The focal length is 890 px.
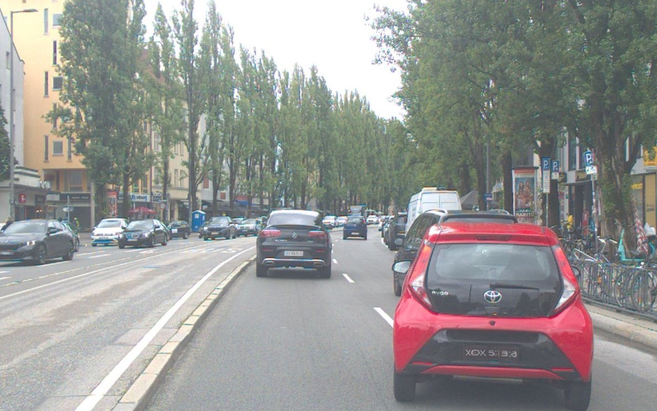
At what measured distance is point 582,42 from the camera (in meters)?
26.4

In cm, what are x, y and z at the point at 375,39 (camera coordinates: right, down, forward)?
(161, -545, 3083)

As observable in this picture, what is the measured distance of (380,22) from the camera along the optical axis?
30.2m

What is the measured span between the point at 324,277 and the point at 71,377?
14.2m

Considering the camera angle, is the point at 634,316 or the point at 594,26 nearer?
the point at 634,316

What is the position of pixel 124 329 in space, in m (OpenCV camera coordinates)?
(-2.53, 1.47, 10.99)

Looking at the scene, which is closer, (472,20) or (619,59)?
(619,59)

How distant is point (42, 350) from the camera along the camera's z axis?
928 centimetres

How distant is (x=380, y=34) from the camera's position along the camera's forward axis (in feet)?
100

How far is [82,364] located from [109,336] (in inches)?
76.6

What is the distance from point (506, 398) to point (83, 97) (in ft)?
229

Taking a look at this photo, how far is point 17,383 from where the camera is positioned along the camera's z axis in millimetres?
7520

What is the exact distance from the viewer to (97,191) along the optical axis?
241ft

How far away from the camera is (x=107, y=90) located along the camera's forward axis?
239 ft

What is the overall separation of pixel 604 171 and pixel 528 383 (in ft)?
72.6

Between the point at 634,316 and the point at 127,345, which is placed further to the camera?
the point at 634,316

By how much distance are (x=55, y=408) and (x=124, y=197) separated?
241 ft

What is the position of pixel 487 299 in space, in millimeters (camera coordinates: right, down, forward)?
(1251, 707, 7027)

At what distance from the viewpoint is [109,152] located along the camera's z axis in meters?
70.9

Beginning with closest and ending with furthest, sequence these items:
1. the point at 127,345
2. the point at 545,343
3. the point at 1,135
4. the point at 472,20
1. the point at 545,343
2. the point at 127,345
3. the point at 472,20
4. the point at 1,135

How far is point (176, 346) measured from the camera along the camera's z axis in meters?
9.60

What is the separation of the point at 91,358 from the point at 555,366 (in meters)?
4.49

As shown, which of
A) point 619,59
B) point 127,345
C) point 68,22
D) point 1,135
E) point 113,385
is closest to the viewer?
point 113,385
